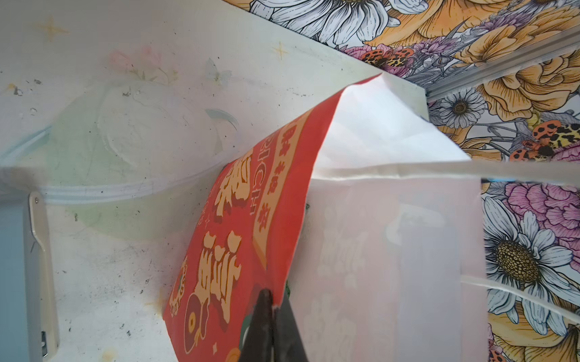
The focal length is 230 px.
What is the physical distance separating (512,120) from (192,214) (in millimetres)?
881

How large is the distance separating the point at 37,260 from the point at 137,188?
10.5 centimetres

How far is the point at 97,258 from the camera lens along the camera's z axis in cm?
24.3

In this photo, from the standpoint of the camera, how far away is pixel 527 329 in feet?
2.27

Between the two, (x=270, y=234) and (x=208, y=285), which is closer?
(x=270, y=234)

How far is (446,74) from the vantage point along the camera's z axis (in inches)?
29.62

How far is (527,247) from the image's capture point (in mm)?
682

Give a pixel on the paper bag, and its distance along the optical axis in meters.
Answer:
[237, 245], 0.138 meters

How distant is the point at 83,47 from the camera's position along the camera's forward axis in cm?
25.3

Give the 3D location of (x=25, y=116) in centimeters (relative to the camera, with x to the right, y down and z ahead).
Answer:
(-27.9, -6.4, 21.8)

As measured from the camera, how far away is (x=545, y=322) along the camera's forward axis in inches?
26.16

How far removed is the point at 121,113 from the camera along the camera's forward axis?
270 millimetres

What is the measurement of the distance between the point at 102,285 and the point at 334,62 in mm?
554

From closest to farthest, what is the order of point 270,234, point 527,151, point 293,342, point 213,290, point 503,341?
point 293,342
point 270,234
point 213,290
point 527,151
point 503,341

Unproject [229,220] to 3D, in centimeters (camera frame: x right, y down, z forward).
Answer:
(-4.6, 2.7, 16.8)

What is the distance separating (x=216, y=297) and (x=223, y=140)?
24.9 centimetres

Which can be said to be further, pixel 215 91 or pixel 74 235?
pixel 215 91

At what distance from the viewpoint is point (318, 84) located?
48.4 cm
